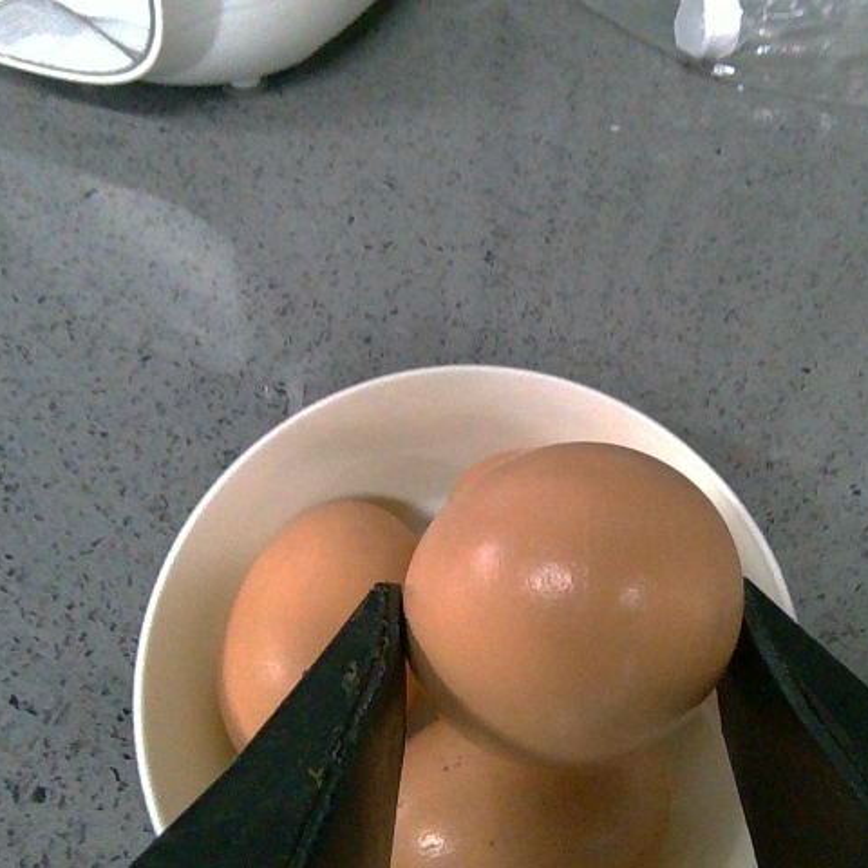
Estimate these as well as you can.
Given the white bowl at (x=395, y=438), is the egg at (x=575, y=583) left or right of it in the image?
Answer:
Right
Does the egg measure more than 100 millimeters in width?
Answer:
No
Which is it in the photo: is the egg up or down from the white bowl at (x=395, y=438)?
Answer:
Down
